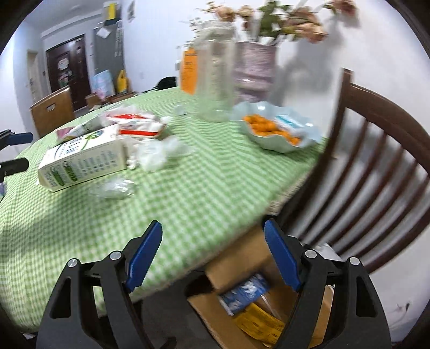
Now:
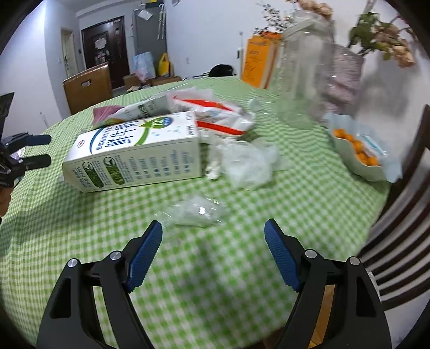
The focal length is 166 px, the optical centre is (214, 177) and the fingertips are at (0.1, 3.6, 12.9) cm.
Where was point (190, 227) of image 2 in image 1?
[113, 200]
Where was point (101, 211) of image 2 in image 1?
[63, 204]
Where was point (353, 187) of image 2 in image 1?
[260, 160]
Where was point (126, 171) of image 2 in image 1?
[77, 170]
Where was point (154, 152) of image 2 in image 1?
[91, 154]
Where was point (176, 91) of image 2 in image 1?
[109, 110]
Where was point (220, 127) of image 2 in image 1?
[140, 132]
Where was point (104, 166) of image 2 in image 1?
[63, 168]
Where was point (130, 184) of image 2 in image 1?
[81, 180]
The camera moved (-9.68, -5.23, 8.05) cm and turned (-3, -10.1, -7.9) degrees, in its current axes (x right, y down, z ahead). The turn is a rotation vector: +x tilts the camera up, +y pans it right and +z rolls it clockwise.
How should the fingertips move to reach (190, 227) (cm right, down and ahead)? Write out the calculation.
In image 1: (113, 200)
Lens distortion: large, but it has little effect on this depth
With the camera's turn undone = (113, 200) rotated by (3, 10.1, 7.9) degrees = (148, 179)
Disparity in y = 179 - 227 = -48 px
Pixels from centre = 179 - 177 = 2 px
Depth = (focal length × move down - pixels from centre × move ahead) / disparity = (166 × (-5.23) - 2 × 8.05) / (-48) = (-868.18 - 16.1) / (-48) = -884.28 / (-48) = 18.4 cm
Right of the camera ≈ -2.8 cm
Down from the camera ≈ 5.8 cm
From the fingertips = (right, down, depth) - fingertips = (-2.8, 5.8, 18.4) - (0.1, 3.6, 12.9) = (-2.9, 2.2, 5.5) cm
Would closing now pinch that exact spot? no
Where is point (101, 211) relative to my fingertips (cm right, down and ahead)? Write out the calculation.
In image 1: (63, 204)
Lens distortion: too large to triangulate
Depth ≈ 19.0 cm
Right of the camera ≈ -15.9 cm
Down from the camera ≈ 4.8 cm
From the fingertips = (right, down, depth) - fingertips = (-15.9, 4.8, 19.0) - (0.1, 3.6, 12.9) = (-16.0, 1.2, 6.1) cm
Would closing now pinch that exact spot? no
